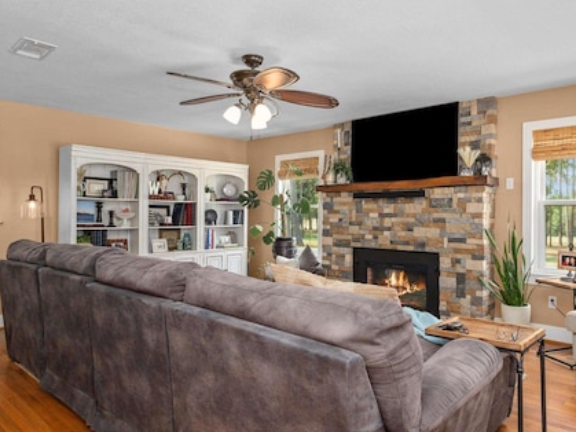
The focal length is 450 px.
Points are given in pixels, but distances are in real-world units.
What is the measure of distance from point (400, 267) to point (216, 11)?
11.1ft

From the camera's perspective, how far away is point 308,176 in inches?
250

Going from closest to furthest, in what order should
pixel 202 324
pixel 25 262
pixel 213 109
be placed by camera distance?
pixel 202 324
pixel 25 262
pixel 213 109

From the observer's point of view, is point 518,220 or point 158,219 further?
point 158,219

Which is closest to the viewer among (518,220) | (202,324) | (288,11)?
(202,324)

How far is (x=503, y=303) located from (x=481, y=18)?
8.42ft

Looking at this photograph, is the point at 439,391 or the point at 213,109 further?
the point at 213,109

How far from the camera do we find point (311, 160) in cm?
632

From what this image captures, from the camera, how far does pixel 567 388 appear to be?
2934mm

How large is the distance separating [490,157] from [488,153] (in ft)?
0.25

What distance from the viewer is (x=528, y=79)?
381cm

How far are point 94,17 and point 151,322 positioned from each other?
6.66ft

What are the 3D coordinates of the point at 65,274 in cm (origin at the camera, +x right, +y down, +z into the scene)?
(-129, 35, 278)

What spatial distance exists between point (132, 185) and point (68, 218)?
2.72 ft

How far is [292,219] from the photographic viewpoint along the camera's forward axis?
670cm

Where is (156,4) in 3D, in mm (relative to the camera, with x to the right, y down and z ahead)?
(-750, -1221, 2721)

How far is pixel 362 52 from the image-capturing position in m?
3.35

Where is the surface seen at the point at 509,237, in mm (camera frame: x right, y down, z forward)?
(2251, 216, 4338)

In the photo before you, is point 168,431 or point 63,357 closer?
point 168,431

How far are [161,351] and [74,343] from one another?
40.3 inches

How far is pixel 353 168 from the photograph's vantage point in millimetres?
5617

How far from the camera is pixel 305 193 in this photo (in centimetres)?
654

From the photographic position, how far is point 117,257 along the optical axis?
2462 millimetres
